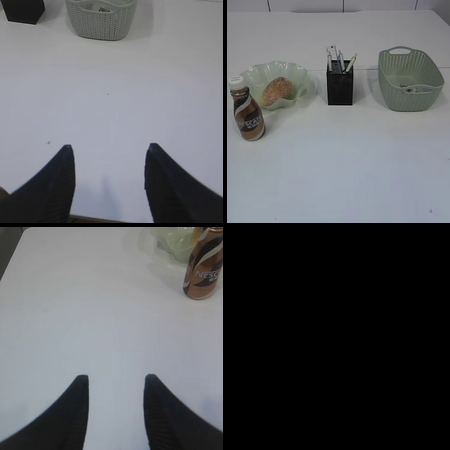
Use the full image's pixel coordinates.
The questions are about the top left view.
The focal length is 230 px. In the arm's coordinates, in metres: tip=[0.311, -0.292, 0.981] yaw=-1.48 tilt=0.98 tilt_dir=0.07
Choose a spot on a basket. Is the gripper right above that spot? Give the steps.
Basket: at (100, 19)
Where the gripper would land: (102, 207)
Offset right in the image: about -0.003 m
Offset up in the image: about 0.355 m
Image right, in the arm's axes = (cos(yaw), sin(yaw)) = (cos(-1.48), sin(-1.48)) = (0.091, -0.996)
Image up, in the arm's axes = (-sin(yaw), cos(yaw)) = (0.996, 0.091)
Move = offset right * image right + offset up * image up = -0.003 * (0.091, -0.996) + 0.355 * (0.996, 0.091) = (0.353, 0.035) m
New position = tip + move = (0.311, -0.292) + (0.353, 0.035) = (0.664, -0.257) m
Length of the move = sqrt(0.353^2 + 0.035^2) = 0.355 m
Lined up (within 0.02 m)? 0.355 >= 0.02, so no
